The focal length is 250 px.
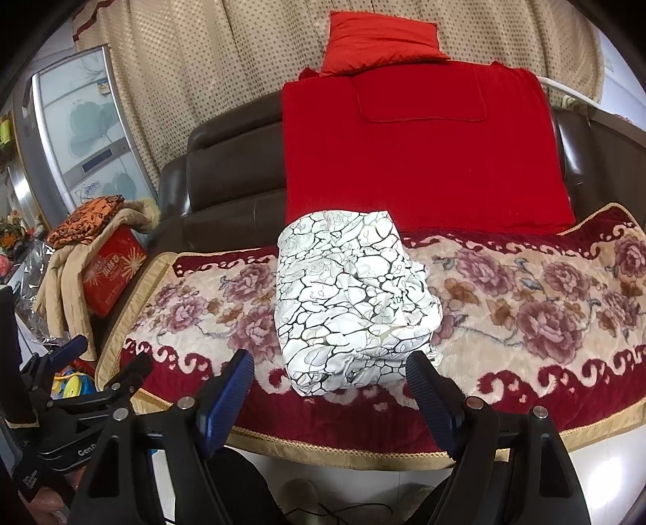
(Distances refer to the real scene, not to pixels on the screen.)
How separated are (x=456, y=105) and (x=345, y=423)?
2.617 ft

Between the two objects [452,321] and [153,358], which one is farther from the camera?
[153,358]

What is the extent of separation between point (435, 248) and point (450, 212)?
0.559 ft

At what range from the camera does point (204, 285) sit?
2.088 feet

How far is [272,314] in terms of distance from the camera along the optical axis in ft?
1.520

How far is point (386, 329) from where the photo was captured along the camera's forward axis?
0.898 ft

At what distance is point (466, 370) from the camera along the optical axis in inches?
11.41

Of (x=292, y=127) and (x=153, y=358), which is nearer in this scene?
(x=153, y=358)

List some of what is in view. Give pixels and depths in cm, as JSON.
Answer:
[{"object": "floral sofa cover", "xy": [525, 303], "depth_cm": 34.0}, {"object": "red blanket", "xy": [420, 154], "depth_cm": 57.3}]

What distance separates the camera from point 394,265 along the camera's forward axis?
352mm

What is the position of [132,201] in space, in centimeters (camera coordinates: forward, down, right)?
(70.2, -32.0, -75.4)

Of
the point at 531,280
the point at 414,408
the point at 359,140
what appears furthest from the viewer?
the point at 359,140

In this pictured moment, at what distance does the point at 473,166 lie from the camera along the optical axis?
531 mm

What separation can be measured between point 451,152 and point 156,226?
108.3cm

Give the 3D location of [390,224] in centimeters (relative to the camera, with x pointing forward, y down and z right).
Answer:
(41.8, -10.5, 11.1)

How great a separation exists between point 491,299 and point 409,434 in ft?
0.860

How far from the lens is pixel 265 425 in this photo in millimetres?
334

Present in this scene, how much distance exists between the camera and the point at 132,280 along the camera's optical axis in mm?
674
